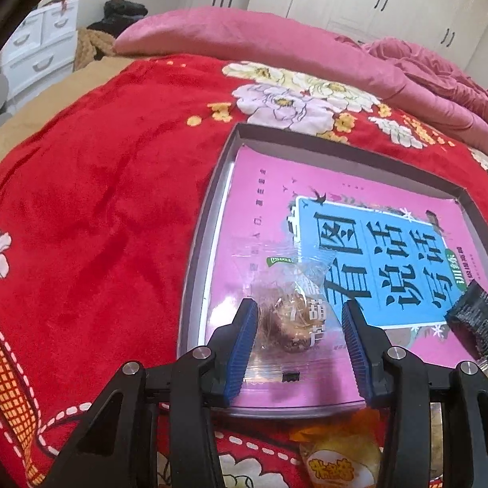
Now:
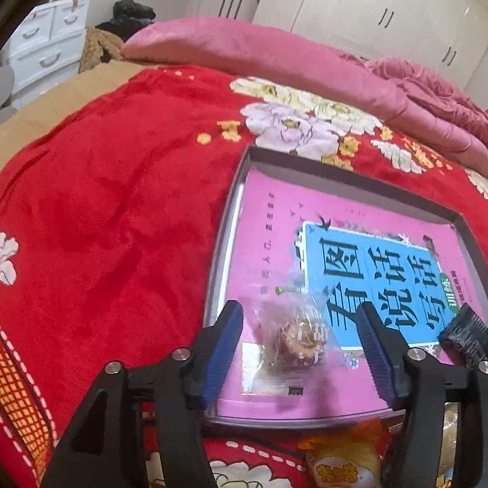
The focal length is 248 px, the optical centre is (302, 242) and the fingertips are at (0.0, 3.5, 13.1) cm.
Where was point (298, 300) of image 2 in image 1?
[291, 276]
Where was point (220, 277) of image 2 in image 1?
[208, 255]
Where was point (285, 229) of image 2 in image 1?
[277, 204]
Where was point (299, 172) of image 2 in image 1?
[292, 147]
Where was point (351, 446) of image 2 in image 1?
[347, 439]
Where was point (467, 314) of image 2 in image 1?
[475, 291]
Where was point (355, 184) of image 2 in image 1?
[352, 158]
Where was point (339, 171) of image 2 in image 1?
[334, 144]
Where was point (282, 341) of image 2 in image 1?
[273, 321]
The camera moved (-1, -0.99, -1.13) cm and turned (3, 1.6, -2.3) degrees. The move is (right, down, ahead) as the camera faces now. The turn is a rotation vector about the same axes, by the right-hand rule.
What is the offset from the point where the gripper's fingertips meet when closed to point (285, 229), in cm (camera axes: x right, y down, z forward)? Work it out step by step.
In image 1: (277, 204)
Lens distortion: small
With the camera's turn undone = (277, 204) rotated by (-3, -1.6, 2.3) degrees = (271, 216)
Shift in x = 271 - 285 = -14 px
Pixels from centre = 271 - 302 = -31 px
Depth = (focal length · move right - pixels from centre · move ahead) / shift = (248 · (-1) - (-31) · (-1.13)) / (-14) = (-248 - 35.03) / (-14) = -283.03 / (-14) = 20.2 cm
Right of the camera = (x - centre x) · depth / focal length = (285 - 302) · 20.2 / 248 = -1.4 cm
Down from the camera = (y - centre y) · depth / focal length = (229 - 242) · 20.2 / 248 = -1.1 cm
From the fingertips = (right, down, depth) - fingertips = (-1.4, -1.1, 20.2) - (0.0, 3.5, 13.1) = (-1.4, -4.6, 7.1) cm
Between the fingers? no
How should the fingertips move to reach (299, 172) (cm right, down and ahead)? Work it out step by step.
In image 1: (292, 147)
Lens distortion: too large to triangulate
Depth by eye ≈ 25.1 cm
Right of the camera ≈ -0.3 cm
Down from the camera ≈ -7.3 cm
From the fingertips = (right, down, depth) - fingertips = (-0.3, -7.3, 25.1) - (0.0, 3.5, 13.1) = (-0.3, -10.8, 12.0) cm
Between the fingers? no
